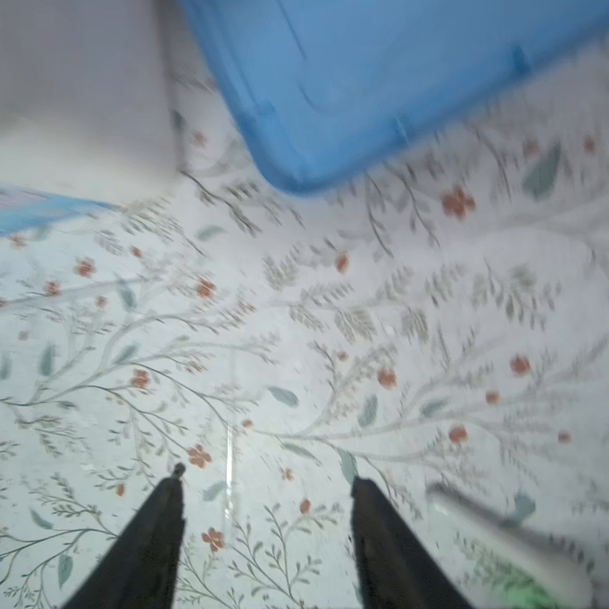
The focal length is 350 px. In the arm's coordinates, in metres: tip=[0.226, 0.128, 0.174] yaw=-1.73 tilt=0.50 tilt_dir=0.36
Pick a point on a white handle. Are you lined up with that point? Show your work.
White handle: pixel (560, 576)
Where the gripper would land: (323, 366)
Offset right in the picture ≈ 0.144 m
Offset up in the picture ≈ -0.113 m
Picture right, in the arm's axes = (cos(yaw), sin(yaw)) = (cos(-1.73), sin(-1.73)) = (-0.159, -0.987)
Picture up, in the arm's axes = (-sin(yaw), cos(yaw)) = (0.987, -0.159)
Move = offset right × picture right + offset up × picture up = 0.144 × (-0.159, -0.987) + (-0.113) × (0.987, -0.159) = (-0.134, -0.124) m
New position = tip + move = (0.226, 0.128) + (-0.134, -0.124) = (0.092, 0.004) m
Length of the move = √((-0.134)² + (-0.124)²) = 0.183 m
Lined up (within 0.02 m)? 0.183 ≥ 0.02, so no
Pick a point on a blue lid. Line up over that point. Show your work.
Blue lid: pixel (345, 75)
Where the gripper would land: (323, 366)
Offset right in the picture ≈ 0.015 m
Offset up in the picture ≈ 0.182 m
Picture right, in the arm's axes = (cos(yaw), sin(yaw)) = (cos(-1.73), sin(-1.73)) = (-0.159, -0.987)
Picture up, in the arm's axes = (-sin(yaw), cos(yaw)) = (0.987, -0.159)
Move = offset right × picture right + offset up × picture up = 0.015 × (-0.159, -0.987) + 0.182 × (0.987, -0.159) = (0.177, -0.044) m
New position = tip + move = (0.226, 0.128) + (0.177, -0.044) = (0.403, 0.084) m
Length of the move = √(0.177² + (-0.044)²) = 0.182 m
Already lined up (within 0.02 m)? 0.182 ≥ 0.02, so no
